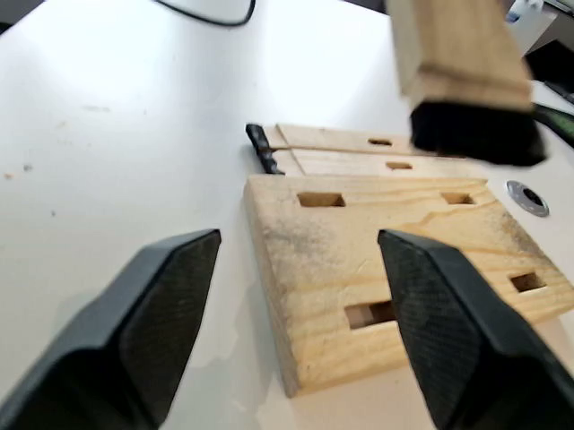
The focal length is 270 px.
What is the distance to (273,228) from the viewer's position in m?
0.157

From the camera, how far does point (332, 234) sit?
0.546 ft

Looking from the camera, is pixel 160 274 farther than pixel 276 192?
No

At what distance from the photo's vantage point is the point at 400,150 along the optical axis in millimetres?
272

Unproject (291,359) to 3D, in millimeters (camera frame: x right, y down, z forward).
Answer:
(0, 59, 121)

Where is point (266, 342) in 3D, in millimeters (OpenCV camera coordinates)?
(-13, 59, 141)

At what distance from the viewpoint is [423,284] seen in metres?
0.068

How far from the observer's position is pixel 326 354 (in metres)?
0.122

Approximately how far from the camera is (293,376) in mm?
120

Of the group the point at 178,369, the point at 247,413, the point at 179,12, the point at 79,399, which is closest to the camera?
the point at 79,399

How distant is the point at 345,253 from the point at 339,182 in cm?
6.5

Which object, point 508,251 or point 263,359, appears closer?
point 263,359

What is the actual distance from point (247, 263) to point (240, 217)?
38 mm

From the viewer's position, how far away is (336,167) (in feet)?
0.744

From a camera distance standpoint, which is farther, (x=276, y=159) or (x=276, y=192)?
(x=276, y=159)

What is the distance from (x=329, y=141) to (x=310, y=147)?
0.083ft

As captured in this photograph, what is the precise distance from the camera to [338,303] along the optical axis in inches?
5.41

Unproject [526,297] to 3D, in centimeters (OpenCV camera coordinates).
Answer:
(15.8, 4.7, 18.3)

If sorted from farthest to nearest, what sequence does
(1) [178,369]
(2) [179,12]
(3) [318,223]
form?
(2) [179,12] → (3) [318,223] → (1) [178,369]

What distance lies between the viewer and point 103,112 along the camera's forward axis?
0.703ft

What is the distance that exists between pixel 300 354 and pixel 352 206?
4.16 inches

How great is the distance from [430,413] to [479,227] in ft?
0.632

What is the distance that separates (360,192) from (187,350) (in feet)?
0.529
